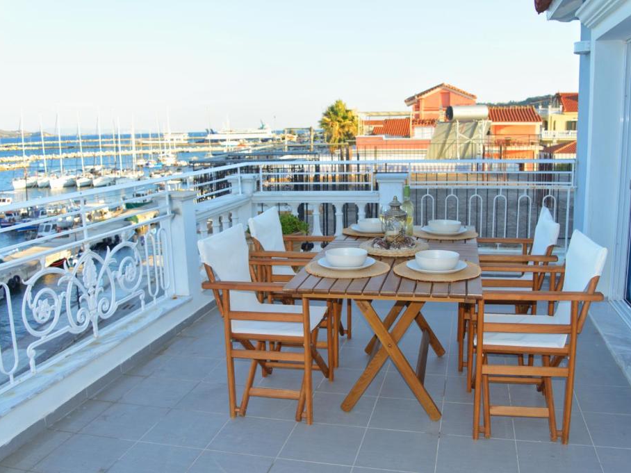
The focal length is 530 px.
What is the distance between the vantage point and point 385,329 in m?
2.62

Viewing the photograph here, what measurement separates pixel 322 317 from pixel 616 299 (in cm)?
266

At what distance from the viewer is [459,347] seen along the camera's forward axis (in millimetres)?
3145

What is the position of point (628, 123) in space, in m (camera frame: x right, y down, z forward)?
(2.34, -0.85, 4.00)

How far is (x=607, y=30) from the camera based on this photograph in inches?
146

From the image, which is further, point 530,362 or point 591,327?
point 591,327

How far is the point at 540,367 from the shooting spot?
2342mm

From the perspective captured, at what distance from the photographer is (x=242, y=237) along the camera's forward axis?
10.5ft

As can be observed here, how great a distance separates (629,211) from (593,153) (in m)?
0.53

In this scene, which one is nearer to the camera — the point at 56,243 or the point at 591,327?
the point at 591,327

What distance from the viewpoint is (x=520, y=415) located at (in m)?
2.43

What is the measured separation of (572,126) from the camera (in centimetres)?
3095

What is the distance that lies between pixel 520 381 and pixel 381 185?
2.75 m

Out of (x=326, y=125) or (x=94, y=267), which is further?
(x=326, y=125)

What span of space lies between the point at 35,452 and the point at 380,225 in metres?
2.35

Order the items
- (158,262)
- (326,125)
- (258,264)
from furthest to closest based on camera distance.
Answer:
(326,125) → (158,262) → (258,264)

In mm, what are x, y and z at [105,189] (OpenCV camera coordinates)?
(-1192, -265, 3041)

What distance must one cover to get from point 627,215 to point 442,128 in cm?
1288

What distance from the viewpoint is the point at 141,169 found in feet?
163

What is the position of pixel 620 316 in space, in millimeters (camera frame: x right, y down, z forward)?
(2219, 582, 3891)

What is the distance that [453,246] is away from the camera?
329 centimetres

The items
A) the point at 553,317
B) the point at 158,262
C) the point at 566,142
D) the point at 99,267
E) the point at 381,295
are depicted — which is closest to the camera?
the point at 381,295

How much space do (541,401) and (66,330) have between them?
258cm
